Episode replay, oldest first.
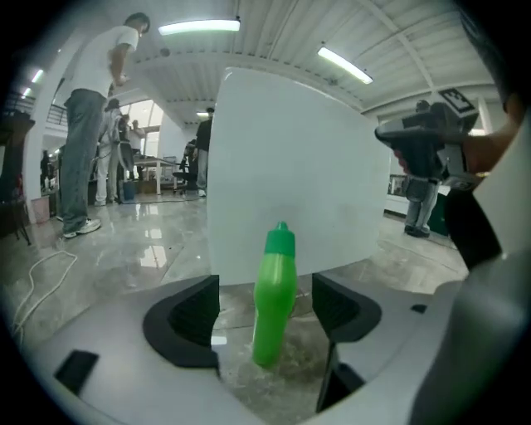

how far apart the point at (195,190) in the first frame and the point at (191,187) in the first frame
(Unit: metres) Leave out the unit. 0.14
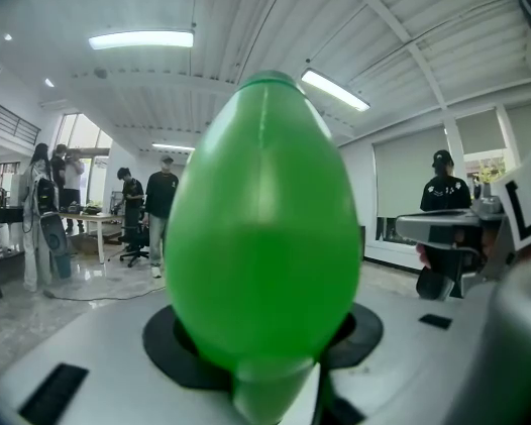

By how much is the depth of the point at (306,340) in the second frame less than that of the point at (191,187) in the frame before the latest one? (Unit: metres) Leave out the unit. 2.42
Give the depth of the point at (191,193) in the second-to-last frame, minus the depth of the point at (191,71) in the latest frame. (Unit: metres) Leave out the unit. 1.00
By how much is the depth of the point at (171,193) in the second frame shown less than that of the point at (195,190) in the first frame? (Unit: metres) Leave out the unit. 0.69
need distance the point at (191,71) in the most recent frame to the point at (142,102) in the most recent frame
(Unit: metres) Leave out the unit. 1.30
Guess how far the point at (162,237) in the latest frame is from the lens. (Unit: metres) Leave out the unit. 1.92
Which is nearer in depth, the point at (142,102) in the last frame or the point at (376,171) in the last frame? point at (142,102) in the last frame
